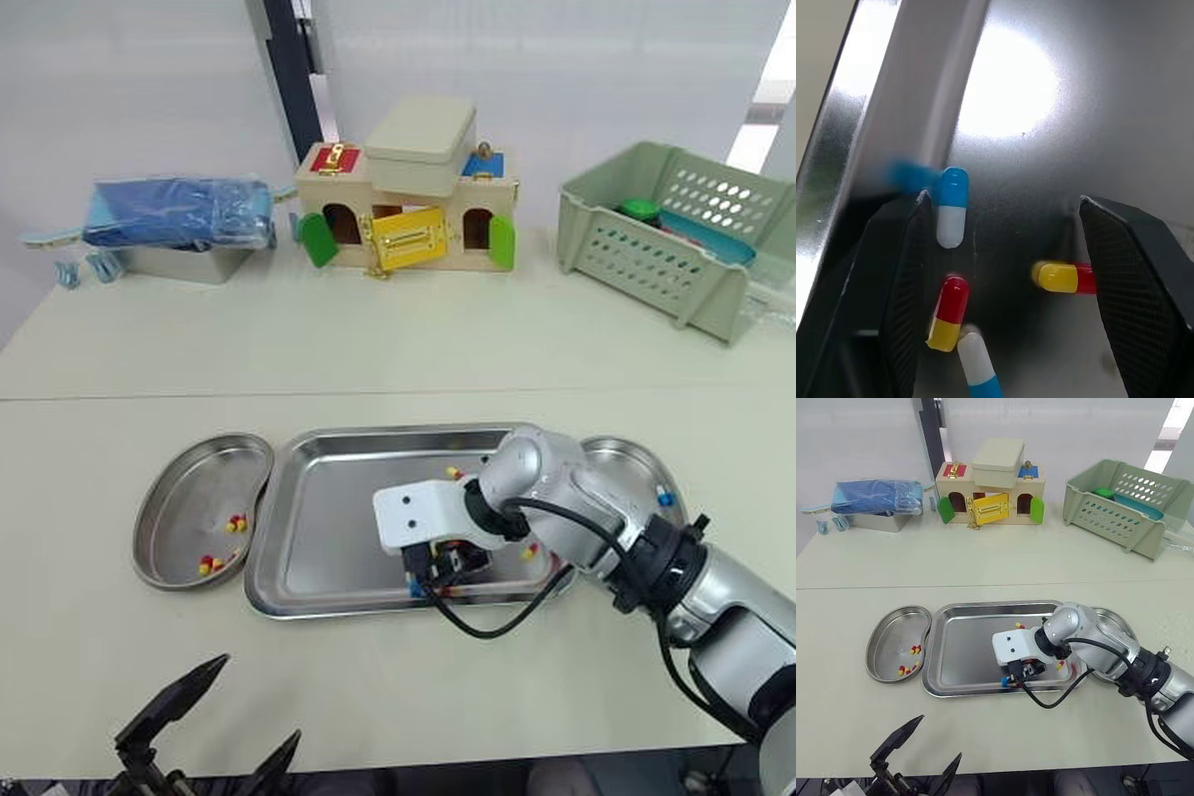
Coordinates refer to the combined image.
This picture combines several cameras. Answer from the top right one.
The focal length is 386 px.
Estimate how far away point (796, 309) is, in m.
0.07
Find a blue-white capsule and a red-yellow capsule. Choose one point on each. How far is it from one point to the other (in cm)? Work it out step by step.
Blue-white capsule: at (950, 205), depth ~ 10.1 cm
Red-yellow capsule: at (945, 312), depth ~ 9.7 cm
Difference across the image ~ 2.7 cm
Depth difference = 10.1 - 9.7 = 0.4 cm
Total distance = sqrt(difference across the image**2 + depth difference**2) = sqrt(2.7**2 + 0.4**2) = 2.7 cm
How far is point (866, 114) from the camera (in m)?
0.08
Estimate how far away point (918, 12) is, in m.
0.09
